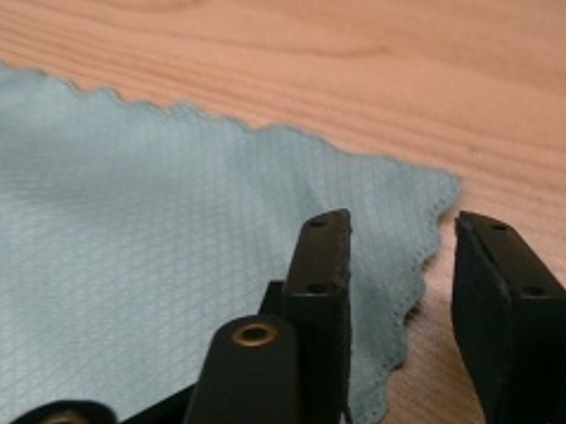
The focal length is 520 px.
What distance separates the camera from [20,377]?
0.410 ft

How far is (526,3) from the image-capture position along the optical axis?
153 mm

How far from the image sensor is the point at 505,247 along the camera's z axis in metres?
0.079

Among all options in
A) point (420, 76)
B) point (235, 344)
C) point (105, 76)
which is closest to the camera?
point (235, 344)

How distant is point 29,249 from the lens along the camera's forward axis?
0.139 m

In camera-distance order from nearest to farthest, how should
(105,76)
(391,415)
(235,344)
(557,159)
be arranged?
(235,344) → (391,415) → (557,159) → (105,76)

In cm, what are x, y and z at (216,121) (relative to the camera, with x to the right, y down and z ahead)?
(-1.8, -2.5, 15.2)

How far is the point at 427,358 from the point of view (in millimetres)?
110

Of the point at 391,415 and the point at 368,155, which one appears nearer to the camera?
the point at 391,415

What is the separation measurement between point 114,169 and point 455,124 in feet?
0.310

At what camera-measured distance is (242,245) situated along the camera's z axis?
0.425ft

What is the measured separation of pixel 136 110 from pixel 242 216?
0.165 feet

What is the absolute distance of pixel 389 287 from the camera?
11.7 centimetres

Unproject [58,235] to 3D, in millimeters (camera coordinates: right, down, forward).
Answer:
(-55, 6, 139)

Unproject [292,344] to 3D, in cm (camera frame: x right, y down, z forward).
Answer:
(0.1, 1.7, 6.6)

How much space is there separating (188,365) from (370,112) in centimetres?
8.3

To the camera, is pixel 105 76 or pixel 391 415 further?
pixel 105 76

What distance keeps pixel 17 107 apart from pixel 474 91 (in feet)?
0.443

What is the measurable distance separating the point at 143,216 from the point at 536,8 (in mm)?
131

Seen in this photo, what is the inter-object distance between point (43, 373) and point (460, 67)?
0.133 metres

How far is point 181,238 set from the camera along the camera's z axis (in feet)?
0.440

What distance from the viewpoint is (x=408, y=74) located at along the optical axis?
0.486 feet
